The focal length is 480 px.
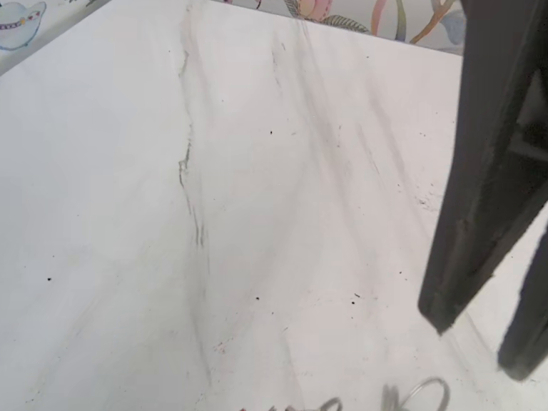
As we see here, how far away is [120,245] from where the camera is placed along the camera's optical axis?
382 mm

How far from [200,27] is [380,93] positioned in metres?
0.238

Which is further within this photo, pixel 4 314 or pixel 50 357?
pixel 4 314

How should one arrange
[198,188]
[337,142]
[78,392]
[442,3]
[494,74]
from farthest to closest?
[442,3] → [337,142] → [198,188] → [78,392] → [494,74]

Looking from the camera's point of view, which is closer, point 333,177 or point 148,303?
point 148,303

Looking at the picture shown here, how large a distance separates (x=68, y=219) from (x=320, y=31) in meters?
0.362

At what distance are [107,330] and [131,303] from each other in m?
0.021

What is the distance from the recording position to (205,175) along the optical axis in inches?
16.91

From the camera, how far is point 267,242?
378 mm

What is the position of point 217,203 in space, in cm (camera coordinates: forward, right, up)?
(40.8, -4.1, 0.2)

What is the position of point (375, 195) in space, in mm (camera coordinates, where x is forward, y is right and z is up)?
(406, 89, 8)

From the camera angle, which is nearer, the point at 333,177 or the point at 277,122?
the point at 333,177

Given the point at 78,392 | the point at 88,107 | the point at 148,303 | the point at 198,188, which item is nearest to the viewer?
the point at 78,392

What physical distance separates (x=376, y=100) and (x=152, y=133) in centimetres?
22.1

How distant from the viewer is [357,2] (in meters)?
0.660

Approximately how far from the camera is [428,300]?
10.4 centimetres

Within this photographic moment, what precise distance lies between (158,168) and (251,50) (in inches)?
8.05

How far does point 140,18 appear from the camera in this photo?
2.033 ft

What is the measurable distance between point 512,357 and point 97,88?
499 mm

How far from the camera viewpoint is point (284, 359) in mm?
312

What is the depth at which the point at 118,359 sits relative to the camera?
321 mm

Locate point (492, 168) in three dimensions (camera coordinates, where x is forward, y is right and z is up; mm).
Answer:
(99, 49, 8)

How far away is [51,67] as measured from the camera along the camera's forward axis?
54.6 centimetres
